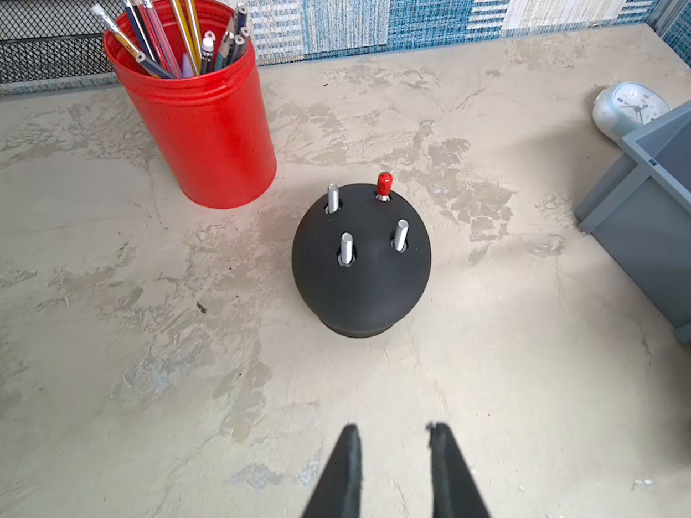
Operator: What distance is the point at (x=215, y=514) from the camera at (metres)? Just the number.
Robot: 0.292
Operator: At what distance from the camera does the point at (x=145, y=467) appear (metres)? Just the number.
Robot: 0.307
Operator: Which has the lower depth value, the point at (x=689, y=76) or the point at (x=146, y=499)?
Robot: point at (x=146, y=499)
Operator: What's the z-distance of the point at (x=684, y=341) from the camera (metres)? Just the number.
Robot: 0.330
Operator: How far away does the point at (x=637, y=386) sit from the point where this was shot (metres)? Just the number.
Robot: 0.319
